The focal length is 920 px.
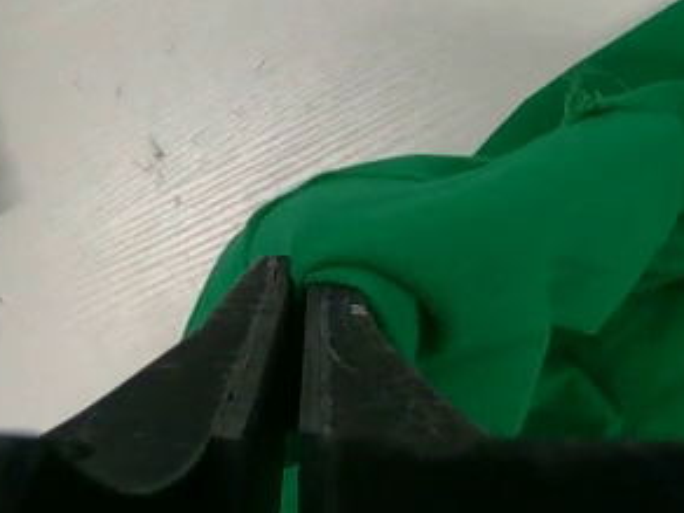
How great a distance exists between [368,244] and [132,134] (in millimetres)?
279

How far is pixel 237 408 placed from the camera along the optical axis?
88 mm

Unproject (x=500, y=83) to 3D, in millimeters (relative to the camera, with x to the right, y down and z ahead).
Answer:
(66, -72, 377)

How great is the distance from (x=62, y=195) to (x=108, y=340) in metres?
0.067

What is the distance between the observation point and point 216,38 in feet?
1.300

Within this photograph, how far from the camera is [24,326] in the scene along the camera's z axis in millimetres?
401

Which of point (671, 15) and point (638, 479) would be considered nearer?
point (638, 479)

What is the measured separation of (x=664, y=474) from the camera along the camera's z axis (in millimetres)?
34

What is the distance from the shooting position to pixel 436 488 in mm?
34

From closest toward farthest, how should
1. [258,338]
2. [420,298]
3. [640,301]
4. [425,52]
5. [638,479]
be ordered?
[638,479] → [258,338] → [420,298] → [640,301] → [425,52]

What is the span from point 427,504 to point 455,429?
50 mm

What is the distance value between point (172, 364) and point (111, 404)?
0.039ft

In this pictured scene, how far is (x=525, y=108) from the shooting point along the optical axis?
364 millimetres

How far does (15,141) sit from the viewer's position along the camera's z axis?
1.336ft

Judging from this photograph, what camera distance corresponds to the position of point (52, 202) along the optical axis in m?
0.403

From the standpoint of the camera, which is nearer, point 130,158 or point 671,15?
point 671,15

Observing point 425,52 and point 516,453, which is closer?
point 516,453

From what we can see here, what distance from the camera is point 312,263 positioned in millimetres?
139

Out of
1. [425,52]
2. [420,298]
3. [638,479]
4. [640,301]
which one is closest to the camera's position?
[638,479]

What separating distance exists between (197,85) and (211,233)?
0.065 metres

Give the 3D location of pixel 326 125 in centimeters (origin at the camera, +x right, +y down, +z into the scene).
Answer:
(-0.6, -5.6, 38.7)

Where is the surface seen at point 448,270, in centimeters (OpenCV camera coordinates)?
(1.7, 0.2, 15.1)

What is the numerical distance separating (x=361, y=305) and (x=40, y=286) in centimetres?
30.8
